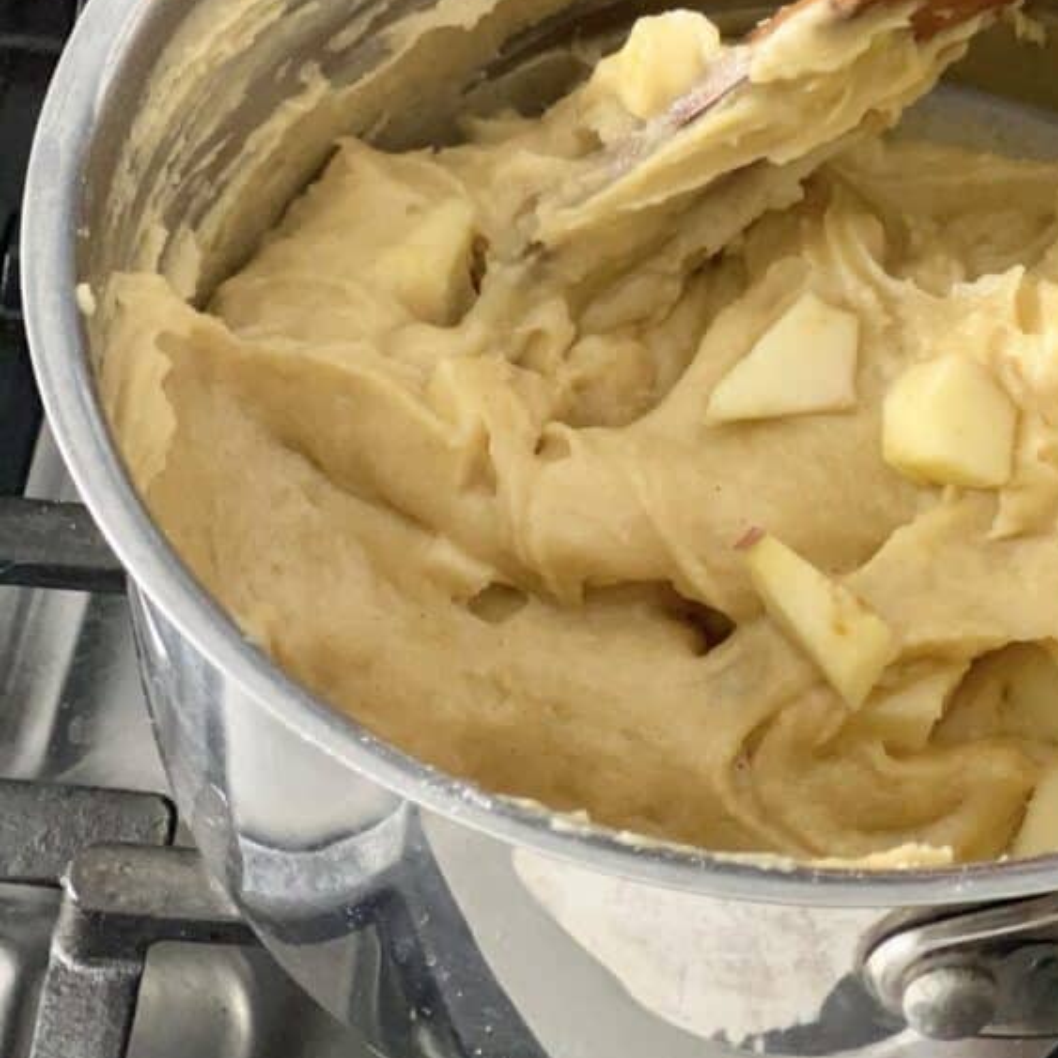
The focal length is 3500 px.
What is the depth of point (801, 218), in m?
0.550
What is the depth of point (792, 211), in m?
0.551
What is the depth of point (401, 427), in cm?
50.8
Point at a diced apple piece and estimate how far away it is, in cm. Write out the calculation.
Position in the image: (822, 619)
Endpoints: (752, 545), (876, 681)
Apparent size = √((876 − 752)² + (681 − 545)²) = 184 px
Physical size ≈ 2.6 cm
Distance from the camera = focal length × physical size / apparent size = 3500 × 2.6 / 184 = 49.5 cm
